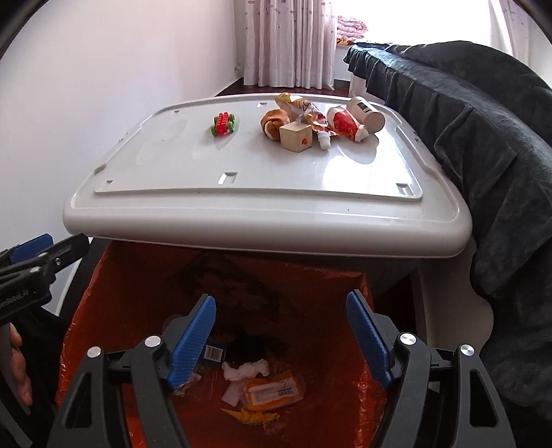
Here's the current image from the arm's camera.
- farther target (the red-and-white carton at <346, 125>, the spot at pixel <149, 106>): the spot at pixel <149, 106>
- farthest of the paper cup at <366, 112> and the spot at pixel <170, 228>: the paper cup at <366, 112>
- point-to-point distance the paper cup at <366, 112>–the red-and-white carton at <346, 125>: 5 cm
